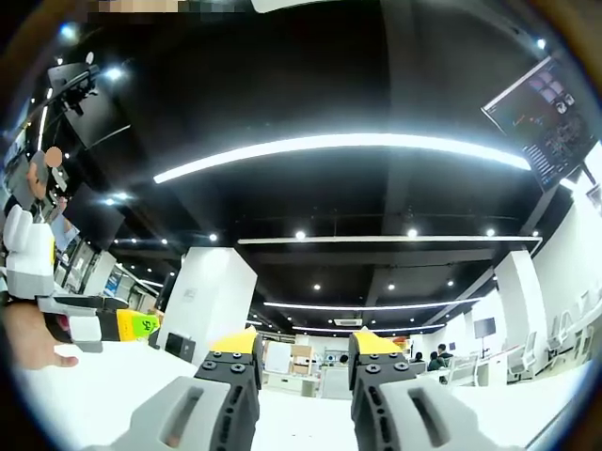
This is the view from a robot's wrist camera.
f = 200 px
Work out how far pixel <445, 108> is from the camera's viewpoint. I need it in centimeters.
138.4 cm.
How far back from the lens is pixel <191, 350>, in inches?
81.4 in.
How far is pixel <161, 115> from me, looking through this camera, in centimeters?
177.1 cm.
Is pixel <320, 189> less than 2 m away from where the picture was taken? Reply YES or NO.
NO.
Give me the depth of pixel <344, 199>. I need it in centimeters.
283.2 cm.
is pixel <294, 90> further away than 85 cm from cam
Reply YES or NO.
YES.
